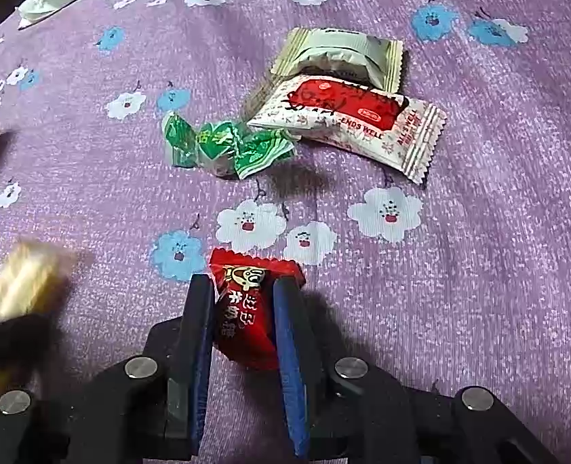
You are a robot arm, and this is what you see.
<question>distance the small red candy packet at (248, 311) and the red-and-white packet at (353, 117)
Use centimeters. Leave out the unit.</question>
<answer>7.7</answer>
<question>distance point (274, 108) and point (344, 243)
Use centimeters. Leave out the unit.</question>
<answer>5.9</answer>
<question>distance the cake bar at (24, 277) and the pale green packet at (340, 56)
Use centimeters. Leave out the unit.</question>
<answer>15.6</answer>
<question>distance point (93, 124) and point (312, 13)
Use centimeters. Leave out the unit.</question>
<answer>13.8</answer>
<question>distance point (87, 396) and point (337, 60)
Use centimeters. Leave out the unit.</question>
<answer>14.8</answer>
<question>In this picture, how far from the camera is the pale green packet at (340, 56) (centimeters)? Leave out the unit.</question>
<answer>15.8</answer>
